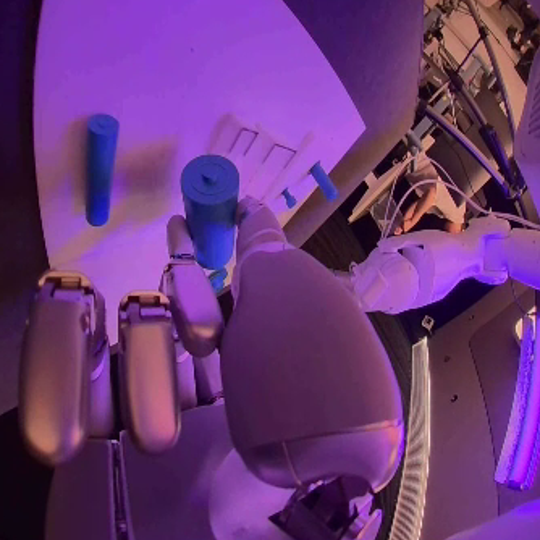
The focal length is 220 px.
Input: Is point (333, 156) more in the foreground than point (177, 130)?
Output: No.
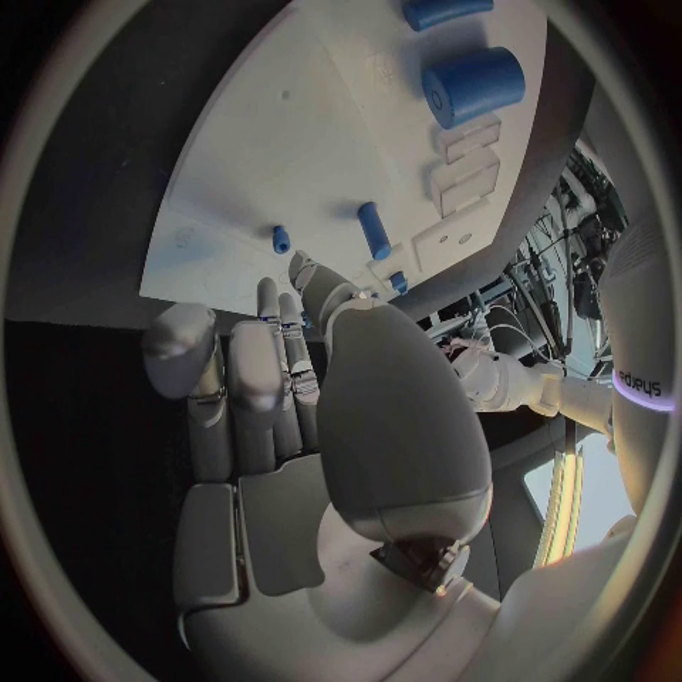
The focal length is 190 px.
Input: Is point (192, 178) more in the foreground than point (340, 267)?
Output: Yes.
